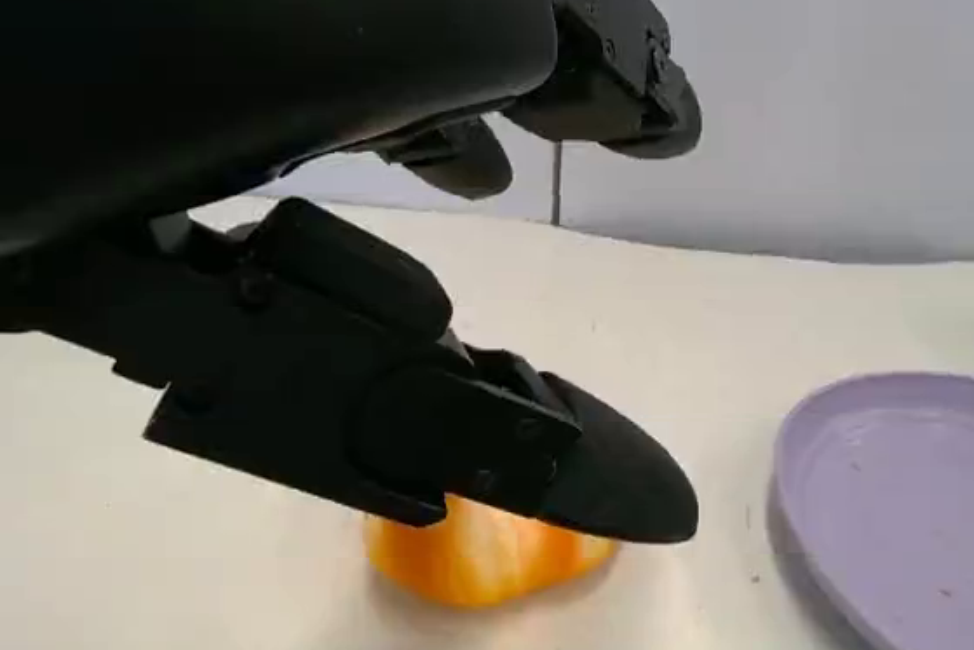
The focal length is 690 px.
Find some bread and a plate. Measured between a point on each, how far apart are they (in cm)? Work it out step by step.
Bread: pixel (480, 561), depth ≈ 24.5 cm
Plate: pixel (959, 532), depth ≈ 29.4 cm
Difference across the image ≈ 20.1 cm
Depth difference = 29.4 - 24.5 = 4.9 cm
Distance = sqrt(difference across the image^2 + depth difference^2) = sqrt(20.1^2 + 4.9^2) = 20.7 cm
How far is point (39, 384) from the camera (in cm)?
37.6
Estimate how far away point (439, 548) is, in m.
0.245
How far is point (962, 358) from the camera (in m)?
0.438
